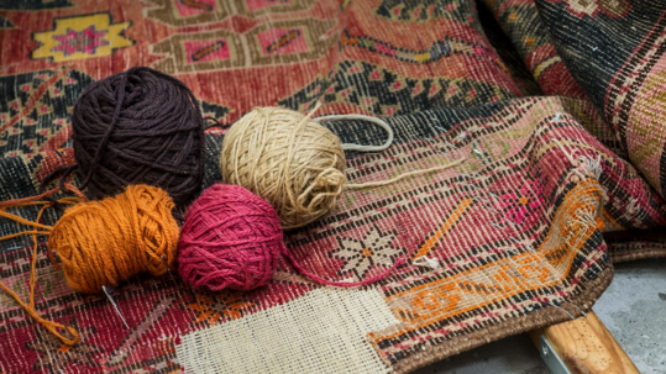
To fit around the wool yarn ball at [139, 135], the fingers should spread 3.5 in.
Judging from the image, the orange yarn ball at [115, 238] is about 3.1 in long.
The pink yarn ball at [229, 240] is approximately 2.6 in in width.
